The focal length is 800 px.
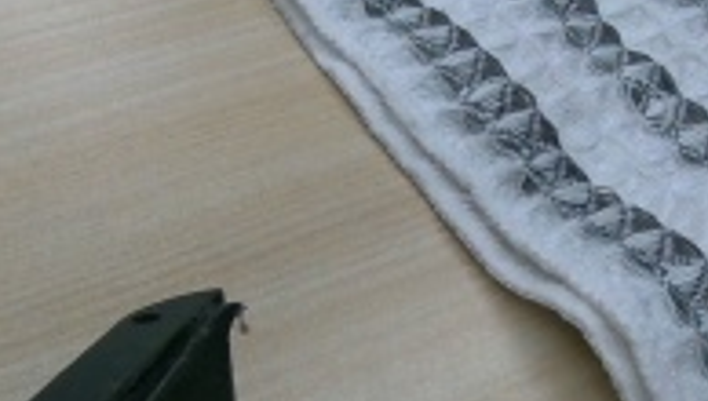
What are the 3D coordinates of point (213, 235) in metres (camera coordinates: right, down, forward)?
(-0.025, 0.007, 0.149)

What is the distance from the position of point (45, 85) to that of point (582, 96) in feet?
0.360

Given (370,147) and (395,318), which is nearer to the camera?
(395,318)

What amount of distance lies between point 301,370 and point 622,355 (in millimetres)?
54

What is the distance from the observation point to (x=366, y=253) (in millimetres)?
148

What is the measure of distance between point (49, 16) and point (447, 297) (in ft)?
0.345

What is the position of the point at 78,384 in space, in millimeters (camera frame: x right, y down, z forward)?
(-25, 17, 75)

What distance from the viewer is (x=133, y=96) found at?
0.169 m

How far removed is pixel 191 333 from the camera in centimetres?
8.6

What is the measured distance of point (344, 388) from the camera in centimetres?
13.1

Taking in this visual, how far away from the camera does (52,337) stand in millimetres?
136

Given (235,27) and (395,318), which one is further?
(235,27)

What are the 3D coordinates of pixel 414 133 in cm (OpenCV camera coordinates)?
(1.3, -1.4, 16.4)

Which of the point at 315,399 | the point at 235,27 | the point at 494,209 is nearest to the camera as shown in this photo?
the point at 315,399

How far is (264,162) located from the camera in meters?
0.161

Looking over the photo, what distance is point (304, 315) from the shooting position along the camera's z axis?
14.0 cm

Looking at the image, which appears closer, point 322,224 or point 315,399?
point 315,399

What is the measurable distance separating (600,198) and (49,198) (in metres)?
0.102

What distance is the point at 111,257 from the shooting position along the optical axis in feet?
0.479

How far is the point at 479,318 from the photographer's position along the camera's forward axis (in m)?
0.140

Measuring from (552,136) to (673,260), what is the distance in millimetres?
37

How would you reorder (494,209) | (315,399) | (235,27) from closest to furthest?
(315,399)
(494,209)
(235,27)

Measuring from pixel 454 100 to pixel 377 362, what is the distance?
6.2cm
